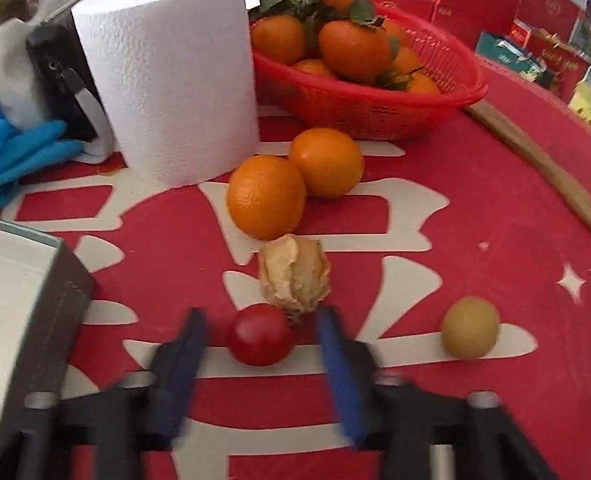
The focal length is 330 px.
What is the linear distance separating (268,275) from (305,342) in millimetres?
31

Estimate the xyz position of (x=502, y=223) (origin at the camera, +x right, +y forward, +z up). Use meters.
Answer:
(0.121, 0.165, 0.009)

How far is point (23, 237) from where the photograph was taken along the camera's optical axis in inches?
4.09

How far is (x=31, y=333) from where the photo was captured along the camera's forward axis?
0.08 meters

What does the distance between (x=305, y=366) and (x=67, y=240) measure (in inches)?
5.17

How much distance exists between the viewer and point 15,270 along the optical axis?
0.405 feet

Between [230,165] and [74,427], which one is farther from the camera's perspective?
[230,165]

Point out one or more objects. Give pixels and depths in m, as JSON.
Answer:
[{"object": "paper towel roll", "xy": [173, 77], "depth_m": 0.114}, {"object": "husked physalis", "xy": [294, 274], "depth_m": 0.114}, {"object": "red cherry tomato", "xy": [260, 334], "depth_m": 0.106}, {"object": "brown longan", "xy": [469, 327], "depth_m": 0.109}]

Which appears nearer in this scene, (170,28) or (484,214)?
(170,28)

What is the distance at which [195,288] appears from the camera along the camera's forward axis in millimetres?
133

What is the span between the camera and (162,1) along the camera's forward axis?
0.09 metres

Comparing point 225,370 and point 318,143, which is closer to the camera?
point 225,370

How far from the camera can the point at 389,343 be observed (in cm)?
12.6

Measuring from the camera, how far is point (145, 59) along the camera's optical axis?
0.10m

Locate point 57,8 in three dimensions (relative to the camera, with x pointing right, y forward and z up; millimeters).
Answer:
(-152, 133, 154)

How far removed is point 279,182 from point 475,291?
105 millimetres

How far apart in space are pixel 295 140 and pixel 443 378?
12.3 cm

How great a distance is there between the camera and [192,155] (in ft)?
0.49
